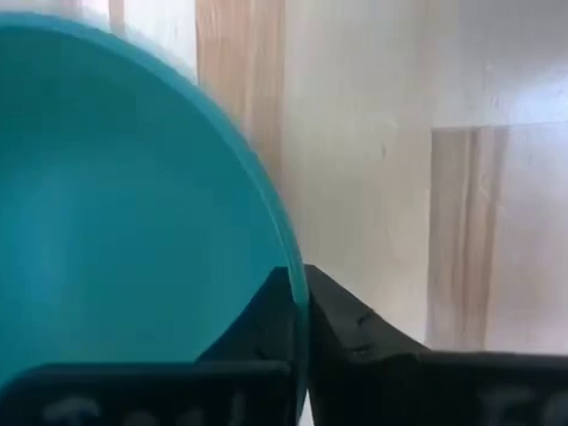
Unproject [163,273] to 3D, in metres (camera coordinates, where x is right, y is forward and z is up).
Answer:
(-0.044, 0.137, -0.022)

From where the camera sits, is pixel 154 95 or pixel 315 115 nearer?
pixel 154 95

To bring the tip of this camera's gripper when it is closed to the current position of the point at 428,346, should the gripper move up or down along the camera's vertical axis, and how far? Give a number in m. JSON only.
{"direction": "down", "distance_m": 0.029}

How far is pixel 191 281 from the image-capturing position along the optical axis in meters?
0.135

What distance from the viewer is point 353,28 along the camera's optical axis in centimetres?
13.8

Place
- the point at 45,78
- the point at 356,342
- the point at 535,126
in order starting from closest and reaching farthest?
1. the point at 356,342
2. the point at 45,78
3. the point at 535,126

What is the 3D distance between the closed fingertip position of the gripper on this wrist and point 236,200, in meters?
0.030

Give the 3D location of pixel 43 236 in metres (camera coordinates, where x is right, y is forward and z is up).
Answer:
(-0.090, 0.136, -0.009)

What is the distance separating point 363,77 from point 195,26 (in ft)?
0.235

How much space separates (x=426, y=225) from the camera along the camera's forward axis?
0.139 meters

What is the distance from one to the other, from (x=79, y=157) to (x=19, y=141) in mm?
20

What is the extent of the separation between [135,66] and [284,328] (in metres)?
0.080

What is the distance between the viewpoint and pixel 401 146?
13.8 cm

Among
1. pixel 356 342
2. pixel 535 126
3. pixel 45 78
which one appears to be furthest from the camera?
pixel 535 126

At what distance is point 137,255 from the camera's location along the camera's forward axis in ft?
0.450

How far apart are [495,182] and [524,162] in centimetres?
1.0

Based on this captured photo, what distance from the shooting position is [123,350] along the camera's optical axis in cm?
14.0

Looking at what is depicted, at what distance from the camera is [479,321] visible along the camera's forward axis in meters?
0.138

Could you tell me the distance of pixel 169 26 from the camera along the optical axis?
0.517 feet

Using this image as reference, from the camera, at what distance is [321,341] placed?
0.074 m

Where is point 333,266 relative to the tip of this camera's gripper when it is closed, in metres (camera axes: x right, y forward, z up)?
(0.017, 0.040, -0.002)

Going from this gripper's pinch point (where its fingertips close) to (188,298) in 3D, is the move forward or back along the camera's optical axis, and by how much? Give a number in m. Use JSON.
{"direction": "forward", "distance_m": 0.026}

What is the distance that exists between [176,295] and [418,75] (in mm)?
114

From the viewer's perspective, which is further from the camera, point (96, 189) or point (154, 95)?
point (96, 189)

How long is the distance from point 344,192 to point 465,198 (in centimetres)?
4.0

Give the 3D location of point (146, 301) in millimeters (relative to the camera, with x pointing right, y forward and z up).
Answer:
(-52, 139, -33)
